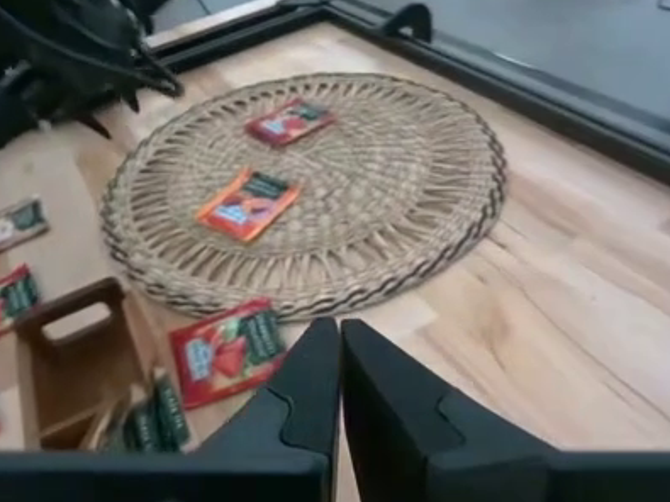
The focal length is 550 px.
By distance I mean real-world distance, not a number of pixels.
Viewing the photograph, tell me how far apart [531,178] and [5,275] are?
0.451 m

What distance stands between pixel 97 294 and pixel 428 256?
0.234 m

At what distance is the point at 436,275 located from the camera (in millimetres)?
408

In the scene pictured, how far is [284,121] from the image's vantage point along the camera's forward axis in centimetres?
57.2

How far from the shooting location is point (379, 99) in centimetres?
59.4

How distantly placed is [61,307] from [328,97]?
380 mm

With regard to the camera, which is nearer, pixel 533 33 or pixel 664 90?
pixel 664 90

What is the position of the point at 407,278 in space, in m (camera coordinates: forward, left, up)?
(0.403, -0.051, -0.020)

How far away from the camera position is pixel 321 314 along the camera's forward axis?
38.9cm

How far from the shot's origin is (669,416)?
1.040 feet

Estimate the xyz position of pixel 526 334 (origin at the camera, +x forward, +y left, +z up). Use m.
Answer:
(0.364, -0.121, -0.053)

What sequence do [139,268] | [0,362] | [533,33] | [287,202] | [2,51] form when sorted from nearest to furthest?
1. [2,51]
2. [0,362]
3. [139,268]
4. [287,202]
5. [533,33]

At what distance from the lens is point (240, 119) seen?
59.7cm

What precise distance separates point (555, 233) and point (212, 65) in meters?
0.496

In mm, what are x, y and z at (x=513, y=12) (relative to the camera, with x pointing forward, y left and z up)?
(2910, -914, 1234)

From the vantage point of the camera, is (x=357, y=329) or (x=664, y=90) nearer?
(x=357, y=329)

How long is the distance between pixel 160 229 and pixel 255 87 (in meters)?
0.257

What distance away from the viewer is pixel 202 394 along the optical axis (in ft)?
1.133

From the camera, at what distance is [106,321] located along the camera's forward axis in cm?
35.9

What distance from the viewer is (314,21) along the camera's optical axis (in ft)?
2.578

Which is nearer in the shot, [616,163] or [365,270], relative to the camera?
[365,270]

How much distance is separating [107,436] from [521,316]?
0.867 ft

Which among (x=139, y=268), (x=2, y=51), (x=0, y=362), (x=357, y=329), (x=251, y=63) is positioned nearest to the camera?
(x=357, y=329)
